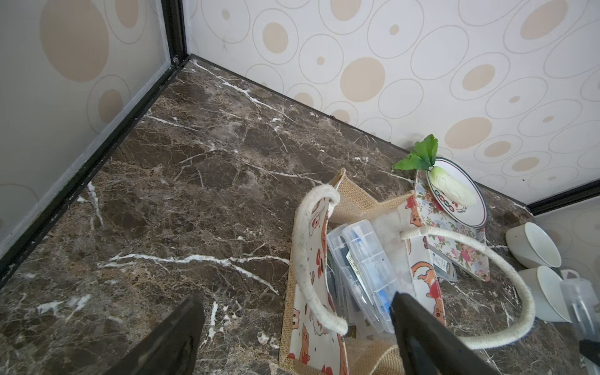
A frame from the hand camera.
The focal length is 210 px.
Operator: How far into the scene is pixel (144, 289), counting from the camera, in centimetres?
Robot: 26.9 centimetres.
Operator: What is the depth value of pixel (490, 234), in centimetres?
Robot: 56.6 centimetres.
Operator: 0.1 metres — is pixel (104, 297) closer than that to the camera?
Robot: No.
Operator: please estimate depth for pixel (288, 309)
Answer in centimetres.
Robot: 31.2 centimetres.
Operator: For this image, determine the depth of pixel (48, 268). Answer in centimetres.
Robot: 24.8 centimetres.
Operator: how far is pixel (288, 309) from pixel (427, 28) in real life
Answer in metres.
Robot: 0.551 metres.
